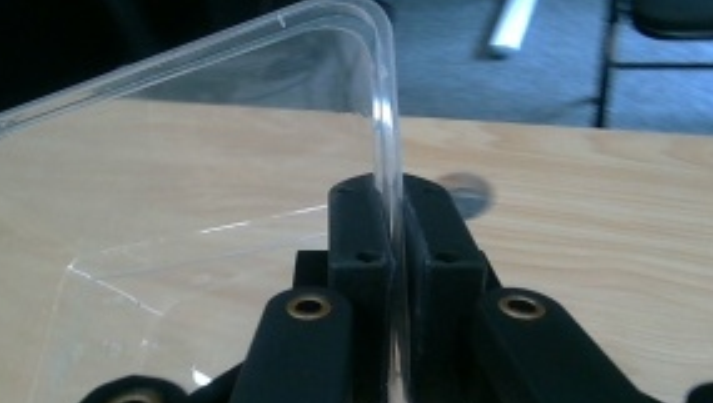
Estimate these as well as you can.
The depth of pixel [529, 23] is 162 centimetres.
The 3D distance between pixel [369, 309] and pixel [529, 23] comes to 171 centimetres.
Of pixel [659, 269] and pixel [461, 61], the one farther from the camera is pixel [461, 61].
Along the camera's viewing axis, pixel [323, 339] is 7 centimetres out.
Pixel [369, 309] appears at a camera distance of 8 centimetres.
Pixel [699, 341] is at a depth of 30 centimetres.
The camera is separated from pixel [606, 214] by 37 centimetres.
